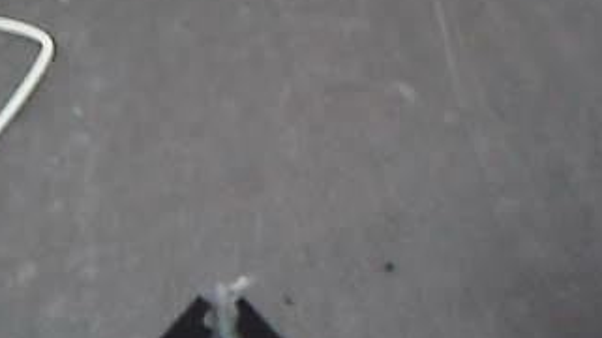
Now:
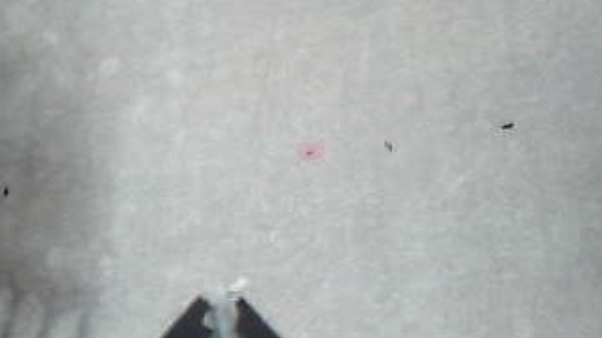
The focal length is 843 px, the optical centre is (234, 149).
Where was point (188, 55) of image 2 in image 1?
[100, 252]
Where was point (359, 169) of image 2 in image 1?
hidden
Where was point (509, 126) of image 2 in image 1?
[390, 267]
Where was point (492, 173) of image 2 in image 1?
[382, 310]
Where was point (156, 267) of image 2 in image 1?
out of view
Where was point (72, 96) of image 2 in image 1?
out of view
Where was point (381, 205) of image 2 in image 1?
out of view
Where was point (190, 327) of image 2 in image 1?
on the gripper
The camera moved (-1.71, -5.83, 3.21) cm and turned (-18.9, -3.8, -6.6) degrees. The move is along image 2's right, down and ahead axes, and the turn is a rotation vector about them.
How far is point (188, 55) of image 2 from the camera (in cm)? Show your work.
In image 1: (100, 252)
Lens distortion: small
Without the rotation = (100, 252) rotated by (18.9, 3.8, 6.6) degrees = (161, -42)
Disparity in y = -42 - 55 = -97 px
Pixels from centre = -42 - 149 = -191 px
Depth = (focal length * move down - pixels from centre * move ahead) / disparity = (843 * (-5.83) - (-191) * 3.21) / (-97) = (-4914.69 - (-613.11)) / (-97) = -4301.58 / (-97) = 44.3 cm
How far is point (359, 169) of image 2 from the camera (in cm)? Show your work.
In image 1: hidden, so can't triangulate
Depth by eye ≈ 38.5 cm
